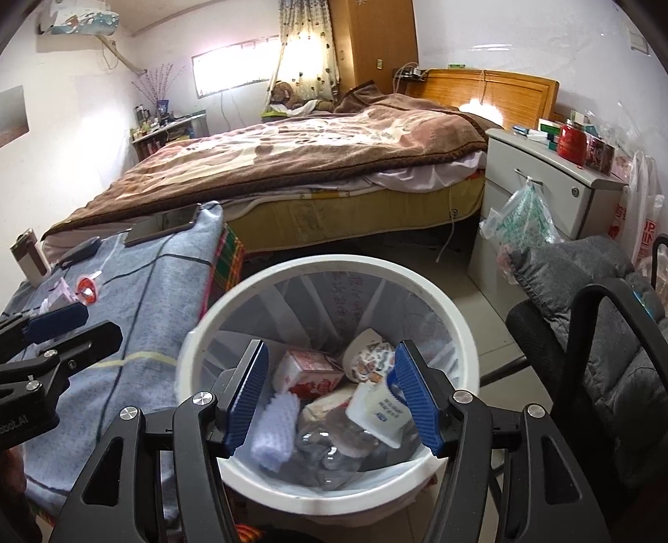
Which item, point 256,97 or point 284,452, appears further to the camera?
point 256,97

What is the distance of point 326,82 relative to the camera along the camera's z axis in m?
2.21

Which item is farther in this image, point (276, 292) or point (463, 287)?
point (463, 287)

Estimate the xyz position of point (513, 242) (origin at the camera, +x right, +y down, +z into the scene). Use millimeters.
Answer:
(474, -81, 589)

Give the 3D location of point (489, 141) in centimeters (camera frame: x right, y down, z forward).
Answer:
(46.7, -39.4, 63.2)

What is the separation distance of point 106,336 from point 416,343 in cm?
26.3

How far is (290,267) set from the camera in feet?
0.91

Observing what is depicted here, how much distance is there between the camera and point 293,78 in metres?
2.17

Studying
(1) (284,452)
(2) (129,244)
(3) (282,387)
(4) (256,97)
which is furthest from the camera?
(4) (256,97)

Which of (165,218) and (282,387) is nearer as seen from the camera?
(282,387)

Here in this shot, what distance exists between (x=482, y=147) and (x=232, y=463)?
0.98m

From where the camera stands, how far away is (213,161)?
1.00 metres

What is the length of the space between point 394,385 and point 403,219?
0.68 m

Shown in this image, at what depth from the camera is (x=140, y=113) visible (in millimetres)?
1862

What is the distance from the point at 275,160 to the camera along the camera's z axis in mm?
877

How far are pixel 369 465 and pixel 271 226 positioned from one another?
27.47 inches

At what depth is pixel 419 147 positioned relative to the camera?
79.4cm

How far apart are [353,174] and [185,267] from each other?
574 millimetres

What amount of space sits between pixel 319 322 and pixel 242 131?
1838 mm

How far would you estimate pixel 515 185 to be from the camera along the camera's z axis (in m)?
0.59

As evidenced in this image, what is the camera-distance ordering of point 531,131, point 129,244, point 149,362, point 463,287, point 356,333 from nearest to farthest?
point 149,362
point 356,333
point 129,244
point 531,131
point 463,287

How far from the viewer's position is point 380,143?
0.97m

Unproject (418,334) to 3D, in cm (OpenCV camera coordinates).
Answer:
(8.6, 6.3, 25.4)
